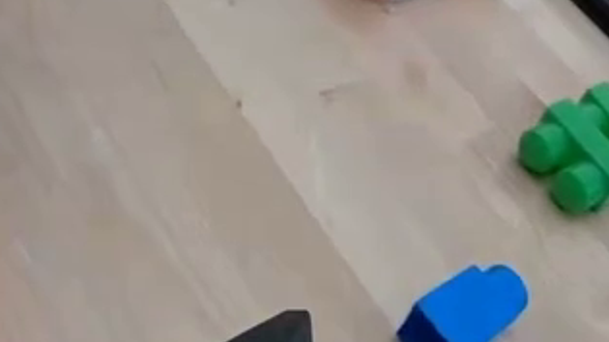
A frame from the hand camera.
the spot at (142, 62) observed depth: 0.364 metres.
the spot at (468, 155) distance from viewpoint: 0.363 metres.
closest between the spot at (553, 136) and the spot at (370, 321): The spot at (370, 321).
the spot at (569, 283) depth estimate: 0.315 metres.
